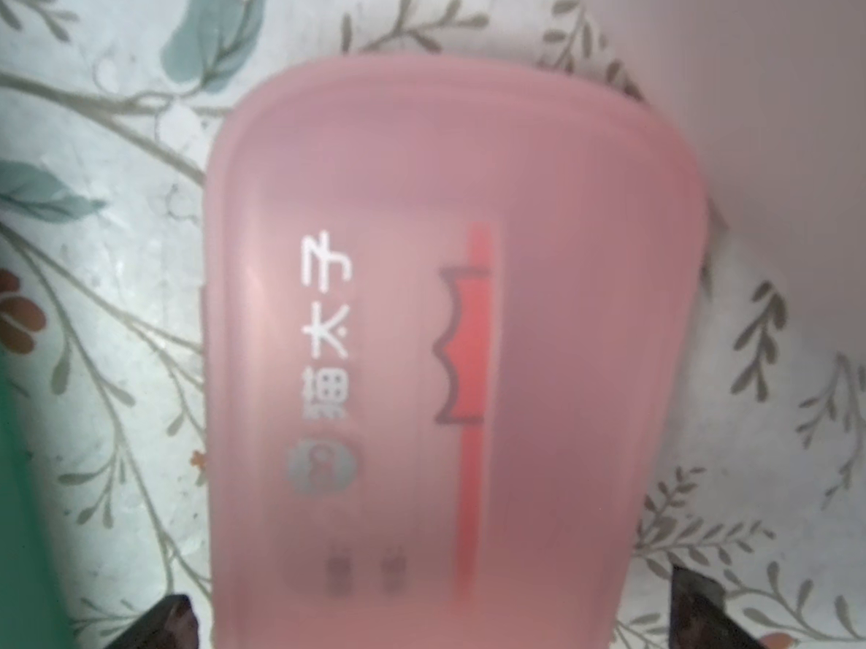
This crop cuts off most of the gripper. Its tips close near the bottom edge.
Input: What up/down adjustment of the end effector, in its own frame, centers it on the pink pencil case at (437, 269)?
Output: Up by 65mm
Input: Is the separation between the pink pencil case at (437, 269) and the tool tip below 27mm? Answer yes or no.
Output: No
